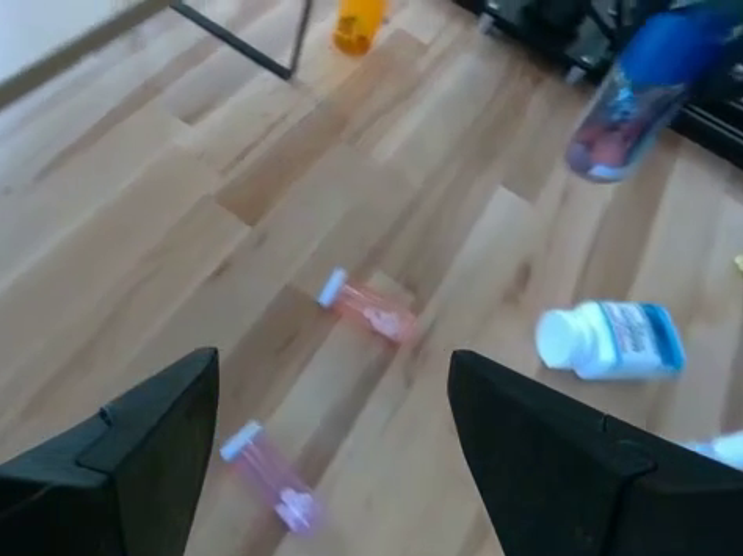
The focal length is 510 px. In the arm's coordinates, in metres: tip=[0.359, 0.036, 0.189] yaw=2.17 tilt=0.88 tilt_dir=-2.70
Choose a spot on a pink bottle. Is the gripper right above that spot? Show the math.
Pink bottle: at (248, 448)
Going straight down, the gripper lands at: (250, 496)
Error right in the image ≈ -0.002 m
Error up in the image ≈ 0.025 m
Image right, in the arm's axes = (cos(yaw), sin(yaw)) = (cos(2.17), sin(2.17)) = (-0.564, 0.826)
Image up, in the arm's axes = (-sin(yaw), cos(yaw)) = (-0.826, -0.564)
Move = error right × image right + error up × image up = -0.002 × (-0.564, 0.826) + 0.025 × (-0.826, -0.564) = (-0.020, -0.016) m
New position = tip + move = (0.359, 0.036) + (-0.020, -0.016) = (0.339, 0.020) m
Distance to move = √((-0.020)² + (-0.016)²) = 0.026 m
Lined up (within 0.02 m)? 0.026 ≥ 0.02, so no
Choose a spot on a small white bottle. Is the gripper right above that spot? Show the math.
Small white bottle: at (605, 339)
Going straight down, the gripper lands at: (250, 496)
Error right in the image ≈ 0.226 m
Error up in the image ≈ 0.095 m
Image right, in the arm's axes = (cos(yaw), sin(yaw)) = (cos(2.17), sin(2.17)) = (-0.564, 0.826)
Image up, in the arm's axes = (-sin(yaw), cos(yaw)) = (-0.826, -0.564)
Move = error right × image right + error up × image up = 0.226 × (-0.564, 0.826) + 0.095 × (-0.826, -0.564) = (-0.206, 0.133) m
New position = tip + move = (0.359, 0.036) + (-0.206, 0.133) = (0.153, 0.169) m
Distance to move = √((-0.206)² + 0.133²) = 0.245 m
Lined up (within 0.02 m)? 0.245 ≥ 0.02, so no
